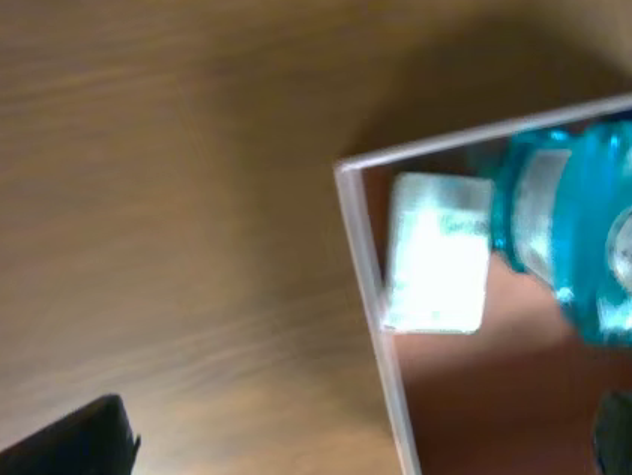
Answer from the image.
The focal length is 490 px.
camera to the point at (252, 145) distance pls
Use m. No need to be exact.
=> Approx. 0.28 m.
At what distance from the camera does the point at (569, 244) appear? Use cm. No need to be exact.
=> Approx. 17 cm.
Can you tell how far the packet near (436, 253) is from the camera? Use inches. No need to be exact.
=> Approx. 10 in.
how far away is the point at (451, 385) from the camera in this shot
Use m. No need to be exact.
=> Approx. 0.29 m.
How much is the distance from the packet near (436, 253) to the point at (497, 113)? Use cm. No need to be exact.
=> Approx. 9 cm.
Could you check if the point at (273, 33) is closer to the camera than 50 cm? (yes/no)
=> Yes.
